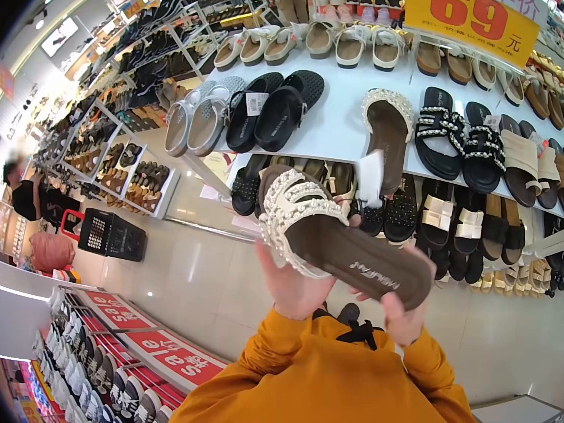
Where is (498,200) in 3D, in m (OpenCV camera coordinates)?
(0.709, -0.051, 0.505)

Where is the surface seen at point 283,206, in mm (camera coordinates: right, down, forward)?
(2, -5, 226)

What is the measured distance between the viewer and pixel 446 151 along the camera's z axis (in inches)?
11.99

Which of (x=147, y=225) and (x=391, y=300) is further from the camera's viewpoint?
(x=147, y=225)

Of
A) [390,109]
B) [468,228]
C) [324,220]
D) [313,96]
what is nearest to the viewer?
[324,220]

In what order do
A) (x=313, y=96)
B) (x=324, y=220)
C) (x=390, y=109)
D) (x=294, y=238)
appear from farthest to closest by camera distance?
(x=313, y=96) → (x=390, y=109) → (x=294, y=238) → (x=324, y=220)

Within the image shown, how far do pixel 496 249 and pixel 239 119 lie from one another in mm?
805

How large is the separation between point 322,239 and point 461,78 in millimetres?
540

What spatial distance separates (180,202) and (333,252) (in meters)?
2.091

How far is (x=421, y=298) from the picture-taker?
198mm

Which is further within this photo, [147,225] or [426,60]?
[147,225]

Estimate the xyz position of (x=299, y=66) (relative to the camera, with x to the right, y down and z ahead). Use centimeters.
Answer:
(3.4, -37.7, 50.8)

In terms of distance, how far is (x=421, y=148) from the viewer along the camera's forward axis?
33.2cm

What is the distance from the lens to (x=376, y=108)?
388mm

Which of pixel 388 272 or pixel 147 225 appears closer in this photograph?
pixel 388 272

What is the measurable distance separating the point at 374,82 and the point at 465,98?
22.8 cm

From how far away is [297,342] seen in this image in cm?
34.7

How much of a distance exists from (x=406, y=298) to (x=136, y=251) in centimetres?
216.6

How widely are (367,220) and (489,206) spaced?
44.0 centimetres

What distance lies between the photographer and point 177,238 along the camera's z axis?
190.4 centimetres

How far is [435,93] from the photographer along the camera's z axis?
37.1 centimetres

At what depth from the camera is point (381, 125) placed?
366mm

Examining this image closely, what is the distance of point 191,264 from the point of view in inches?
72.83
